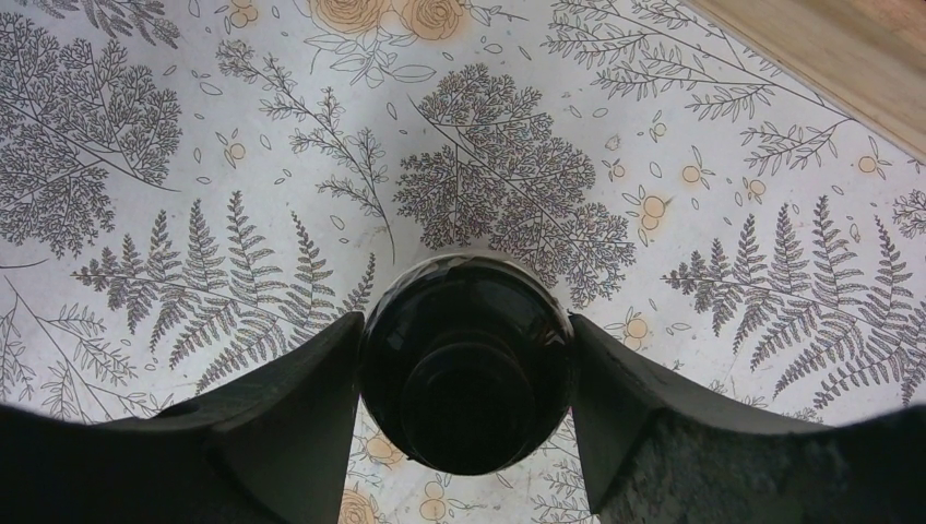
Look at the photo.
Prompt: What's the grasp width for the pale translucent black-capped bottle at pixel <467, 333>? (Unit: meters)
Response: 0.054 m

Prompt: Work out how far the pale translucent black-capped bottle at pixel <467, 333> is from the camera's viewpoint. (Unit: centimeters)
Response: 11.1 cm

